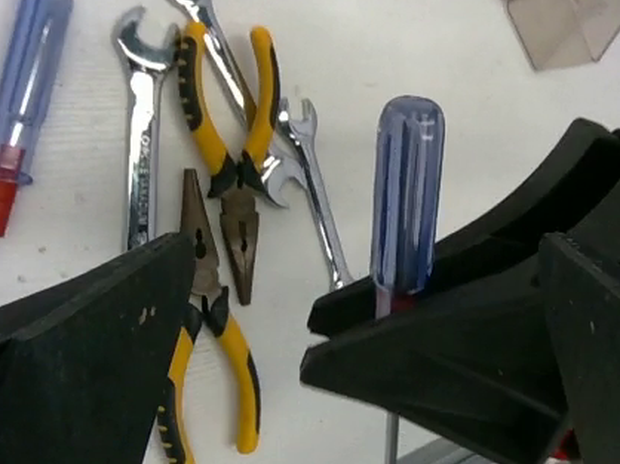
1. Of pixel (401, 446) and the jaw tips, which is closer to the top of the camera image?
The jaw tips.
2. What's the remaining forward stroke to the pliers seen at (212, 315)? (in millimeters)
Approx. 63 millimeters.
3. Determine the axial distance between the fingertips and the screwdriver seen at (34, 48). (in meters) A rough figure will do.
Approx. 0.13 meters.
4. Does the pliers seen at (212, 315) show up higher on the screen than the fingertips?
No.
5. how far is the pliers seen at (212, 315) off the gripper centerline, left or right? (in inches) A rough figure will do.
Left: 4 inches.
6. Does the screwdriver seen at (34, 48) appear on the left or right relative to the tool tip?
Left.
